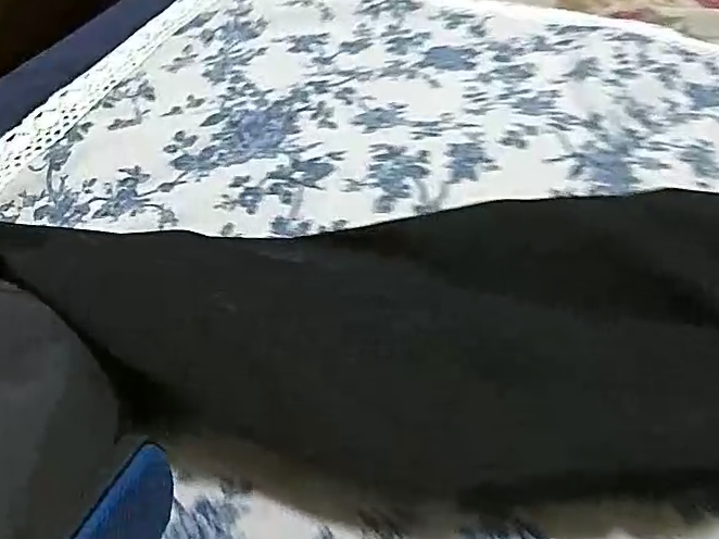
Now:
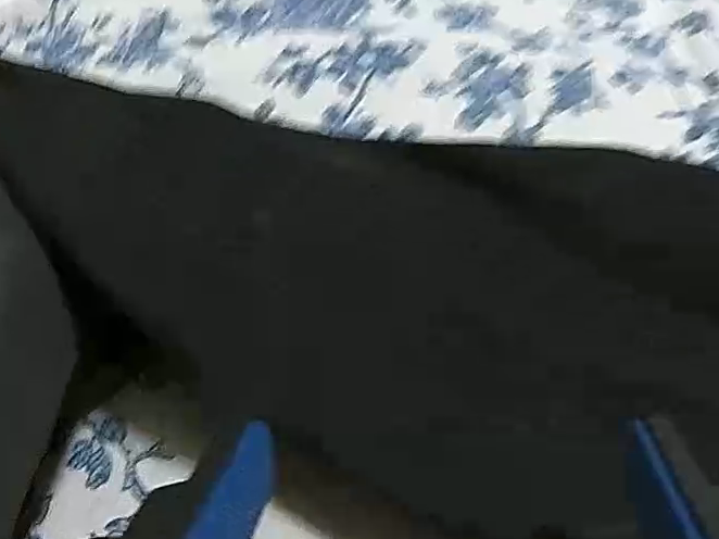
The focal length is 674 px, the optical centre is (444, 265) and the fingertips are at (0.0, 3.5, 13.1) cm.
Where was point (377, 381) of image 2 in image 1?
[317, 397]
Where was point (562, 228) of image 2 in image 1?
[455, 268]
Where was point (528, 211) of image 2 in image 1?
[426, 265]
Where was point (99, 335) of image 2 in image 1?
[130, 399]
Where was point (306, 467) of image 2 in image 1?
[283, 466]
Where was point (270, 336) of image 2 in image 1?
[242, 377]
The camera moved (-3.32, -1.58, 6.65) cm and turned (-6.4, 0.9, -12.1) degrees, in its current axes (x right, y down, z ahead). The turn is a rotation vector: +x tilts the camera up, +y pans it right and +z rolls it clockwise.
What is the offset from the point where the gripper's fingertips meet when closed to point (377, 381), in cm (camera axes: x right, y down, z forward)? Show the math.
In image 1: (317, 397)
Lens distortion: small
Without the rotation = (317, 397) rotated by (6.4, -0.9, 12.1) degrees = (291, 291)
Parallax in y = 291 - 381 = -90 px
Pixels from centre = 291 - 265 = 26 px
Depth = (focal length · move down - pixels from centre · move ahead) / parallax = (674 · (-1.58) - 26 · 6.65) / (-90) = (-1064.92 - 172.9) / (-90) = -1237.82 / (-90) = 13.8 cm
Right of the camera = (x - centre x) · depth / focal length = (377 - 444) · 13.8 / 674 = -1.4 cm
Down from the camera = (y - centre y) · depth / focal length = (381 - 265) · 13.8 / 674 = 2.4 cm
From the fingertips = (right, down, depth) - fingertips = (-1.4, 2.4, 13.8) - (0.0, 3.5, 13.1) = (-1.4, -1.1, 0.7) cm
Would closing now pinch that exact spot? maybe
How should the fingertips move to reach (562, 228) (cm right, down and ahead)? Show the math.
In image 1: (455, 268)
Lens distortion: small
Without the rotation = (455, 268) rotated by (6.4, -0.9, 12.1) degrees = (452, 194)
Parallax in x = 452 - 562 = -110 px
Pixels from centre = 452 - 444 = 8 px
Depth = (focal length · move right - pixels from centre · move ahead) / parallax = (674 · (-3.32) - 8 · 6.65) / (-110) = (-2237.68 - 53.2) / (-110) = -2290.88 / (-110) = 20.8 cm
Right of the camera = (x - centre x) · depth / focal length = (562 - 444) · 20.8 / 674 = 3.6 cm
Down from the camera = (y - centre y) · depth / focal length = (228 - 265) · 20.8 / 674 = -1.1 cm
From the fingertips = (right, down, depth) - fingertips = (3.6, -1.1, 20.8) - (0.0, 3.5, 13.1) = (3.6, -4.6, 7.7) cm
Would closing now pinch that exact spot? no
